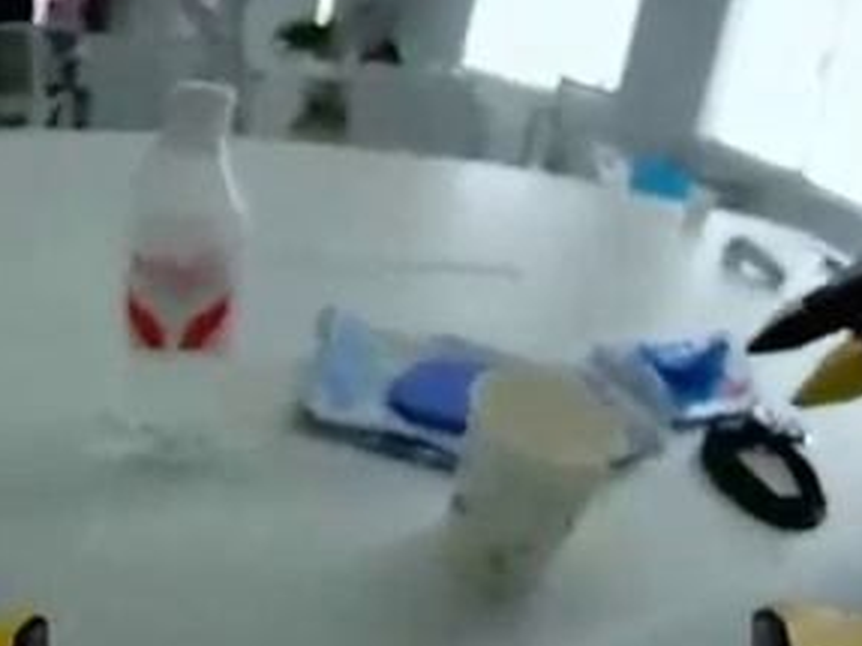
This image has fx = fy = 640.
the cup near <545, 440> grasp width:
0.054 metres
line length the cup near <545, 440> to the bottle near <184, 214>:
0.168 metres
the cup near <545, 440> length estimate:
0.100 metres
the cup near <545, 440> depth (from camera):
0.236 metres
